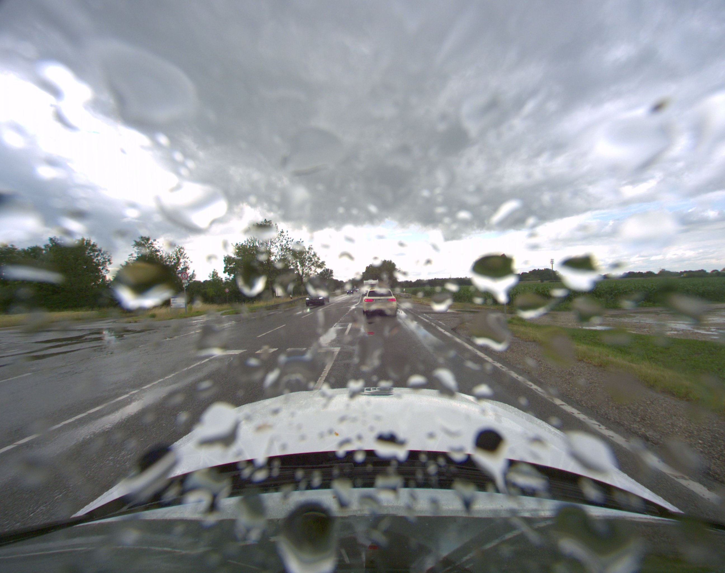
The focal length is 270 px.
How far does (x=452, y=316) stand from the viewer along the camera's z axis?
1398cm

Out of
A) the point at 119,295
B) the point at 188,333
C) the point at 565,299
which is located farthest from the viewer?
the point at 119,295

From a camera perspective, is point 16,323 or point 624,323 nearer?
point 624,323

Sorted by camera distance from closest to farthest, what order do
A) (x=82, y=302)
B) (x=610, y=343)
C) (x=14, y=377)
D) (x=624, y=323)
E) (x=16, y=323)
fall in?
(x=14, y=377) → (x=610, y=343) → (x=624, y=323) → (x=16, y=323) → (x=82, y=302)

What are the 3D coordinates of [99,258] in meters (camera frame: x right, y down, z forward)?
(-43.77, -4.21, 44.35)

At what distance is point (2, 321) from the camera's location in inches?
959

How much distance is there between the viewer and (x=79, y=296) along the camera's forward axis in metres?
47.1

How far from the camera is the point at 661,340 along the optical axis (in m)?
8.37

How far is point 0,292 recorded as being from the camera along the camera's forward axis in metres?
36.1

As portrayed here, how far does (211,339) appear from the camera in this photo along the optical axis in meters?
9.16

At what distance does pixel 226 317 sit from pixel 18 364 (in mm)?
18503

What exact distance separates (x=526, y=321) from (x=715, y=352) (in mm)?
5617

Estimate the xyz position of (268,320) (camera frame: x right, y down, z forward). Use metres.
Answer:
(-5.17, 1.81, 14.12)

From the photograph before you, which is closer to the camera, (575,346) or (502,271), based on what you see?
(575,346)

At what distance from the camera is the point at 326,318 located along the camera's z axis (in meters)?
13.3

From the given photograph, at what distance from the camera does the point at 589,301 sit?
802 inches

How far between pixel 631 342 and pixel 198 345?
1302 cm

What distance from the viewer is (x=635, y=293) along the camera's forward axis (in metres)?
21.8

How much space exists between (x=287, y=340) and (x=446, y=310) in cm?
1238

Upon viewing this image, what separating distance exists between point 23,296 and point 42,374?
53.2m

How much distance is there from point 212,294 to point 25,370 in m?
46.2

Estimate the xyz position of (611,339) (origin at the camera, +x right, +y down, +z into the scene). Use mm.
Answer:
(7911, 1762, 8810)

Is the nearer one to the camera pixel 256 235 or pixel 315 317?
pixel 315 317
